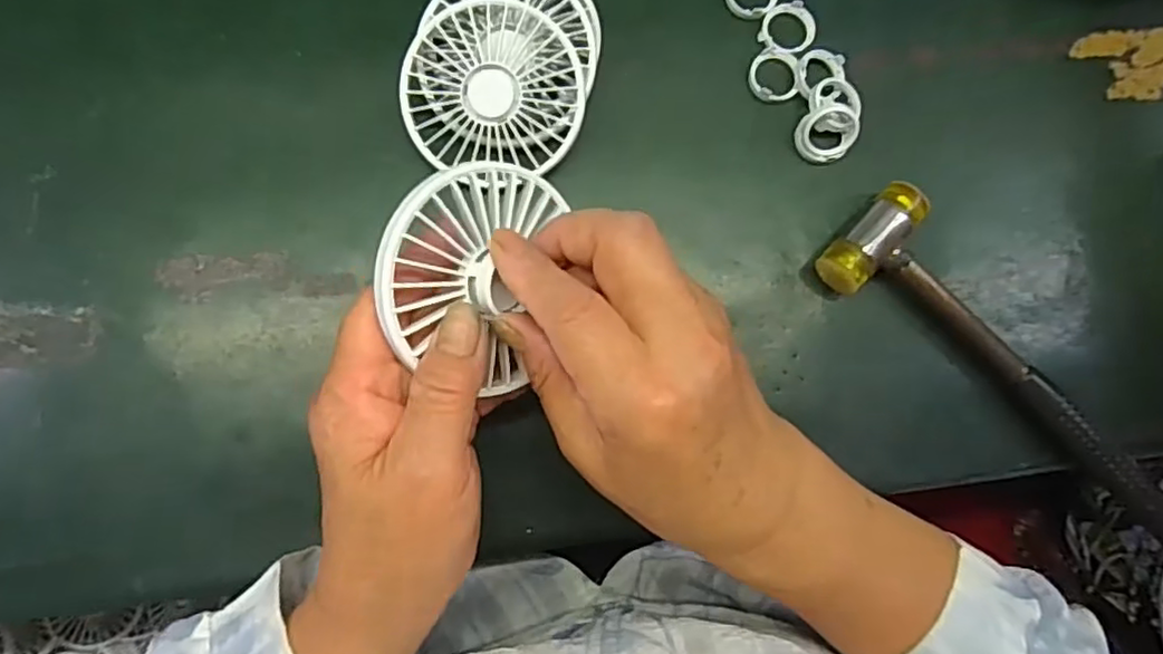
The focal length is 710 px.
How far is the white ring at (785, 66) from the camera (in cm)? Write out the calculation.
Opposite edges: (773, 47), (773, 103)
True size ~ 2.9 cm
Size in the image = 103 - 47 = 56 px
Depth = focal length * true size / size in the image = 710 * 2.9 / 56 = 36.8 cm
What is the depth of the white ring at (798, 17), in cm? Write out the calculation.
Opposite edges: (757, 33), (816, 33)
True size ~ 3.1 cm
Size in the image = 816 - 757 = 59 px
Depth = focal length * true size / size in the image = 710 * 3.1 / 59 = 37.3 cm
